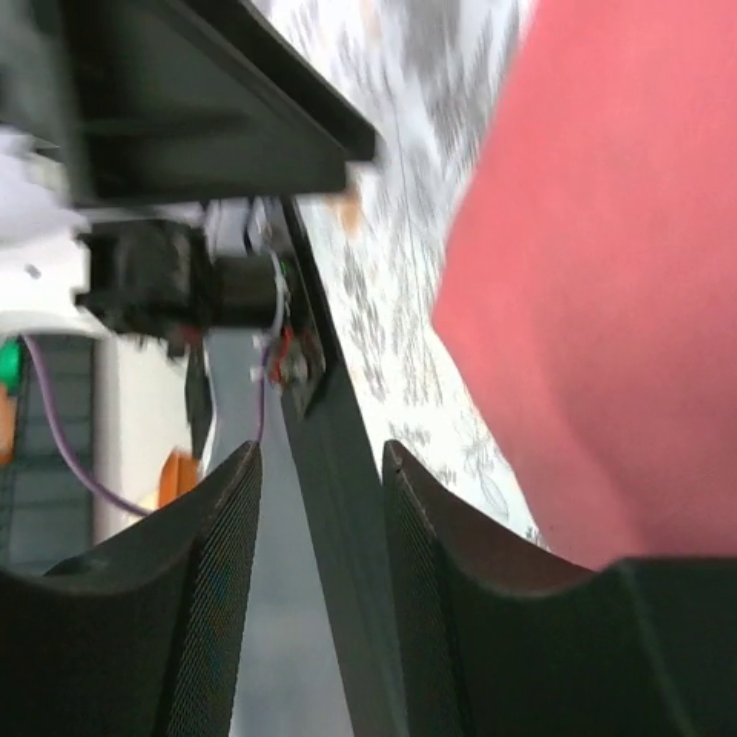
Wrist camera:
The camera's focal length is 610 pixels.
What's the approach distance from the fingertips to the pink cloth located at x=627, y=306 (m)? 0.025
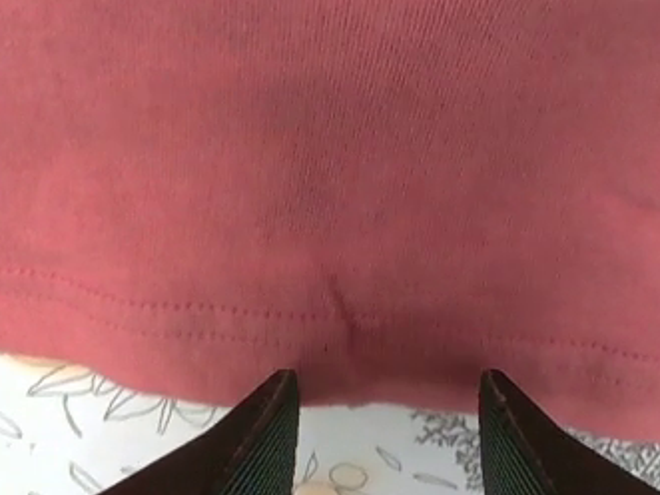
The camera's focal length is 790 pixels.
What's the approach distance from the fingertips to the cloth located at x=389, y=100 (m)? 0.021
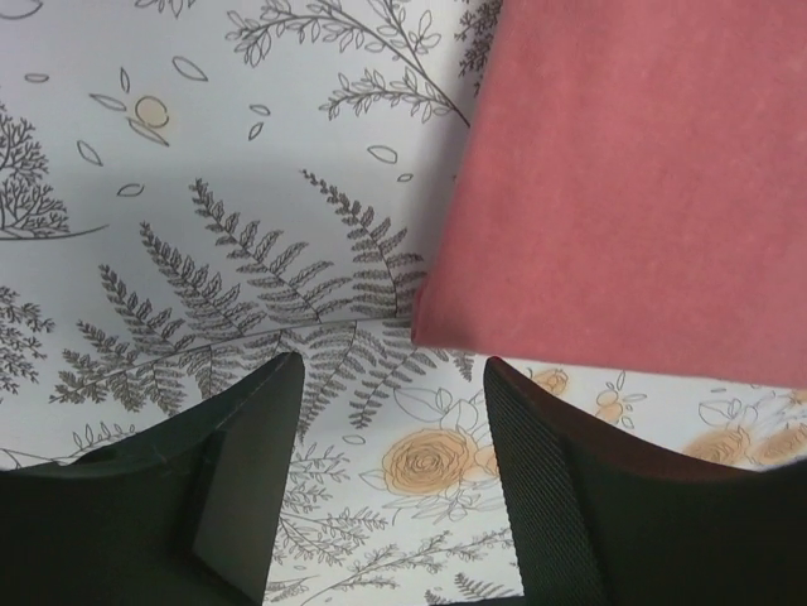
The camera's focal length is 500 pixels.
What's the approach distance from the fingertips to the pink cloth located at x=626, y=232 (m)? 0.036
